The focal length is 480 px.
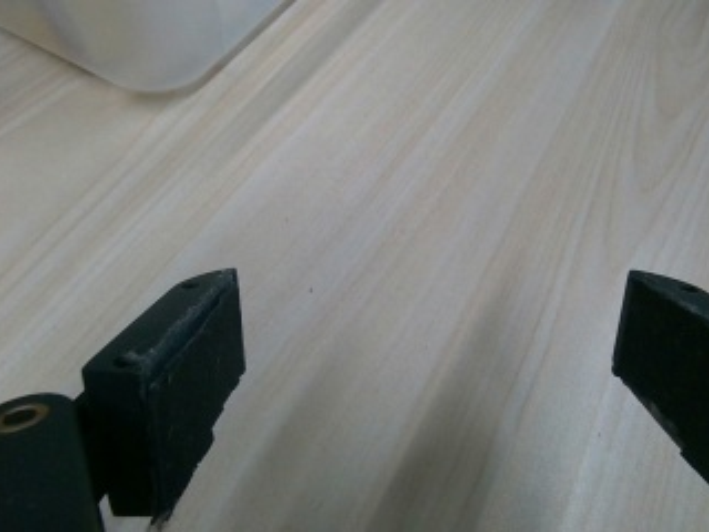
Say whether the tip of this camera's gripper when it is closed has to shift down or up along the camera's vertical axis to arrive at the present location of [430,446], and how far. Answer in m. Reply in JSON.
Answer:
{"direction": "down", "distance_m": 0.040}

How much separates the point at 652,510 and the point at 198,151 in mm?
173

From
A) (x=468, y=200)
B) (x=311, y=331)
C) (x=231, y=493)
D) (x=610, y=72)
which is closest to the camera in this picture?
(x=231, y=493)

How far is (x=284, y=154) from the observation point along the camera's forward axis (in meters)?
0.17

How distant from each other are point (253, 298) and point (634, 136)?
0.512 ft

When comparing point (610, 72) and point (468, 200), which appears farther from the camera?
point (610, 72)

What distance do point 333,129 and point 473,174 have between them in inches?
2.08

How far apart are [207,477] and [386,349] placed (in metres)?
0.06

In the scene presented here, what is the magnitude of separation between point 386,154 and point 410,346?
0.234 feet

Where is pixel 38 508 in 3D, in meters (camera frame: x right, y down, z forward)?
(-0.030, 0.023, 0.048)

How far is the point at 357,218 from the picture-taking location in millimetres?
158

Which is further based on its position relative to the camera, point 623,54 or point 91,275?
point 623,54

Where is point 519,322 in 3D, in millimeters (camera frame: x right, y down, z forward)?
(50, 17, 143)

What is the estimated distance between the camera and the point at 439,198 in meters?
0.16

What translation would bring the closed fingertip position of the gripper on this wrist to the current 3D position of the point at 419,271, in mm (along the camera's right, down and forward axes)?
(3, -6, 37)

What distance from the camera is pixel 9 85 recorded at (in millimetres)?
178

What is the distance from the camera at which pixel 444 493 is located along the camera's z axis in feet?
0.40

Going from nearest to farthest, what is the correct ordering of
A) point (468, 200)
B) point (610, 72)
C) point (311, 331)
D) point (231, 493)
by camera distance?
point (231, 493)
point (311, 331)
point (468, 200)
point (610, 72)

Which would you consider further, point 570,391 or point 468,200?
point 468,200

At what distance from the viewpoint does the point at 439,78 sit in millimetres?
190

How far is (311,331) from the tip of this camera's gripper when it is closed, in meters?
0.04

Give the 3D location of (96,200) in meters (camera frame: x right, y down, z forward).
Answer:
(-0.081, -0.021, 0.157)

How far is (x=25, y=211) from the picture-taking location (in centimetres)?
15.4

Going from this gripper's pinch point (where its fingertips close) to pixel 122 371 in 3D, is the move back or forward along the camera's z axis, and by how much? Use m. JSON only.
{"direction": "back", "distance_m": 0.051}

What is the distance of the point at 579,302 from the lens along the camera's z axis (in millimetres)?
147

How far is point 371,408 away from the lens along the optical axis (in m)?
0.13

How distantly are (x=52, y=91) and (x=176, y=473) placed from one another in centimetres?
16.3
